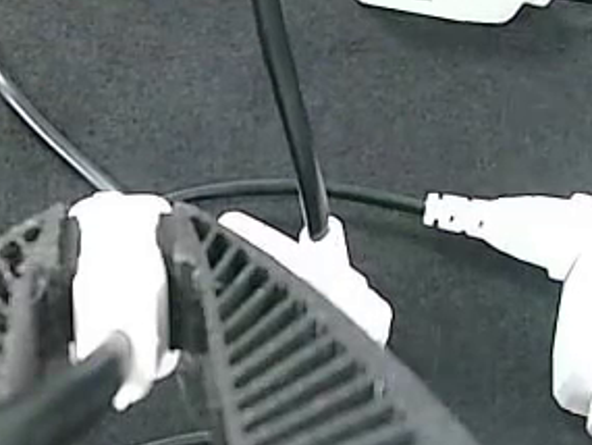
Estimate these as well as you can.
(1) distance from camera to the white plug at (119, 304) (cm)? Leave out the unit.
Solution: 11.9
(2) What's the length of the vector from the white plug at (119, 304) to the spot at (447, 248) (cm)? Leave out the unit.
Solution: 13.9
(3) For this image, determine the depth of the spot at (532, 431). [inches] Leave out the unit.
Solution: 9.0
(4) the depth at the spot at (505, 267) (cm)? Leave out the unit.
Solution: 24.3
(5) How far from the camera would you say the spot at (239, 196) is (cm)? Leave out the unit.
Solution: 24.4
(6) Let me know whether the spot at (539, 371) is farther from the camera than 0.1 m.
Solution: Yes.
